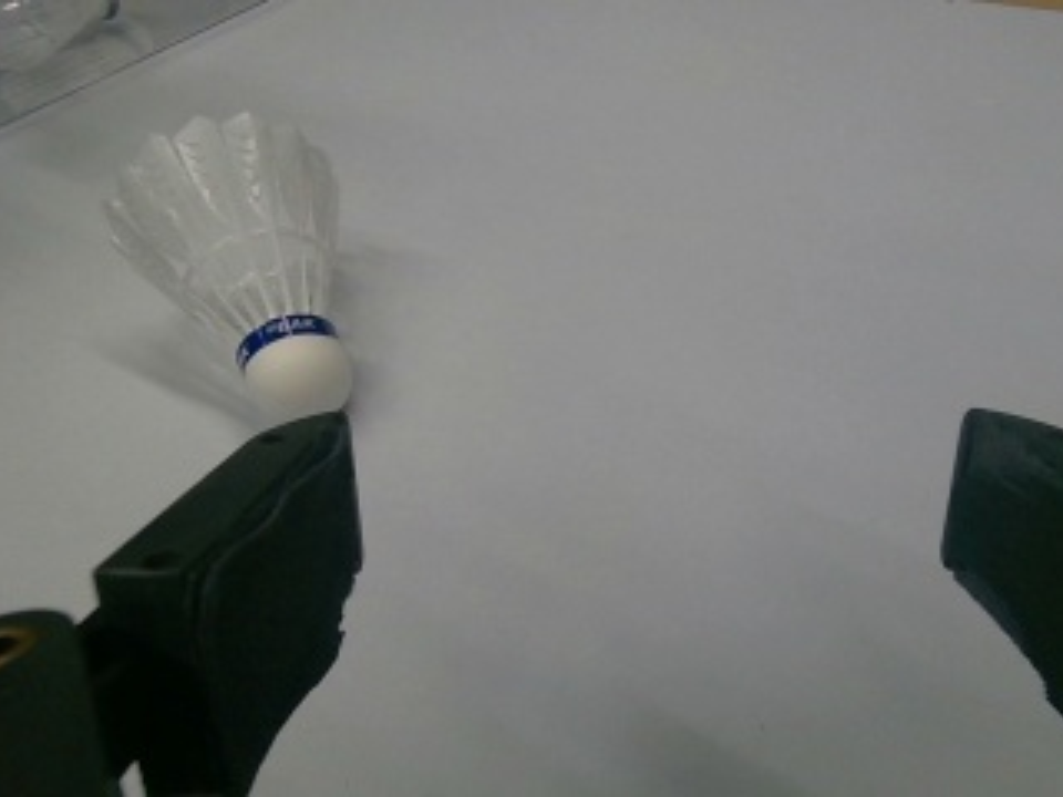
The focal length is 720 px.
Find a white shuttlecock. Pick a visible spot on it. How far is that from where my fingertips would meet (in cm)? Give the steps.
Where the fingertips would meet: pixel (647, 440), depth: about 11.2 cm
White shuttlecock: pixel (220, 210), depth: about 18.8 cm
Forward = object depth - fingertip depth = 18.8 - 11.2 = 7.6 cm
Right of the fingertips: about -10.5 cm
Down from the fingertips: about -5.5 cm
Total distance = sqrt(forward^2 + right^2 + down^2) = sqrt(7.6^2 + (-10.5)^2 + (-5.5)^2) = 14.1 cm
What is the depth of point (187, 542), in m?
0.063
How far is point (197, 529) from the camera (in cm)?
6.4
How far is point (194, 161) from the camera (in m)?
0.189
